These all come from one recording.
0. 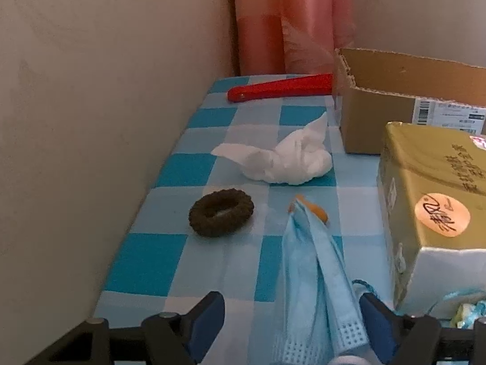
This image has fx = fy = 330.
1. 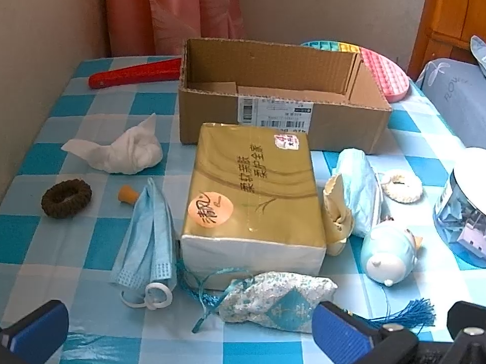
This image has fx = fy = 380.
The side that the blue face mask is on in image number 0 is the right.
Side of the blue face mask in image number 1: left.
